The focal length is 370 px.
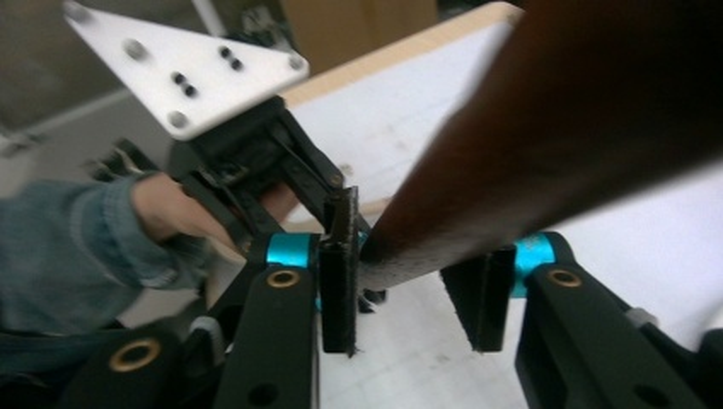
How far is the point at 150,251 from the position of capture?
27.9cm

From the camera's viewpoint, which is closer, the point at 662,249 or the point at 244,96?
the point at 244,96

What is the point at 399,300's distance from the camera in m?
0.311

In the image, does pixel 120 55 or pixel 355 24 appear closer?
pixel 120 55

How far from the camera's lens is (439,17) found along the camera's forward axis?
2003 mm

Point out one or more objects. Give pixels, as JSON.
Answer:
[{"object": "wooden handle", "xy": [527, 145]}]

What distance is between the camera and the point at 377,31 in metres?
1.840

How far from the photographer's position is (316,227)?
387 mm

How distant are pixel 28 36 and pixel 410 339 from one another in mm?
2843

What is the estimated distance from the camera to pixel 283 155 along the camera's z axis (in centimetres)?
20.0

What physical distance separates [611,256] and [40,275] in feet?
1.466

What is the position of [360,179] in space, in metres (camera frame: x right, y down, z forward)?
(-0.002, -0.027, 0.420)

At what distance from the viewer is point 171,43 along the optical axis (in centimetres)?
14.5

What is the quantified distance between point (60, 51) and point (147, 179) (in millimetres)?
2671

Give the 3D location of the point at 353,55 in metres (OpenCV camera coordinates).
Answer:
(-0.042, -0.755, 1.884)

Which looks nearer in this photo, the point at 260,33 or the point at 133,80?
the point at 133,80

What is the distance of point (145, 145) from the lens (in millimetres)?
1971

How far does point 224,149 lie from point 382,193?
24.6cm
